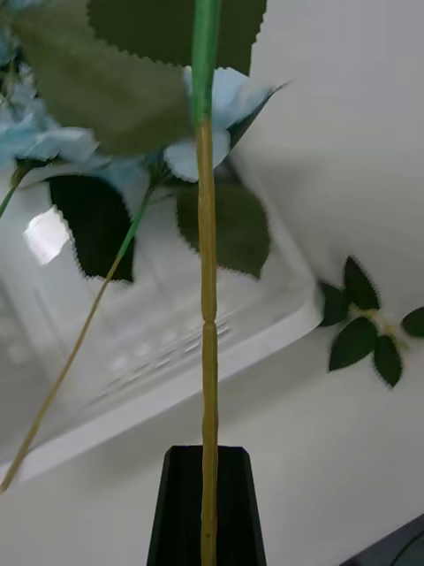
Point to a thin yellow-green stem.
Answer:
[208,309]

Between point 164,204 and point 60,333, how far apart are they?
15.5cm

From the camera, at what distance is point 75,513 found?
1.053 feet

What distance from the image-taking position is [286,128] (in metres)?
0.338

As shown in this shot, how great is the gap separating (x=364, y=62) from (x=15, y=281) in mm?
402

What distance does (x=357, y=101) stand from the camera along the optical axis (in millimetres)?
338

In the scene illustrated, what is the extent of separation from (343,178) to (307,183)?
0.113 ft

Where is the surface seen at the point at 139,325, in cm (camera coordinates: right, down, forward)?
(-6.5, 3.9, 32.0)

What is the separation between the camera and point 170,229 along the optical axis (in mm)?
326

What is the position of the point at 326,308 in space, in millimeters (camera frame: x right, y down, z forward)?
(104, 22, 310)

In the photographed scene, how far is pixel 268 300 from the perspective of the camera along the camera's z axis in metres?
0.315

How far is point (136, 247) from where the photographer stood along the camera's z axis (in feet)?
1.070

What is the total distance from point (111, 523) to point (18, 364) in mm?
171

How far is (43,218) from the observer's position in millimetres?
332

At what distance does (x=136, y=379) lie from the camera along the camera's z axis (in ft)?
1.024
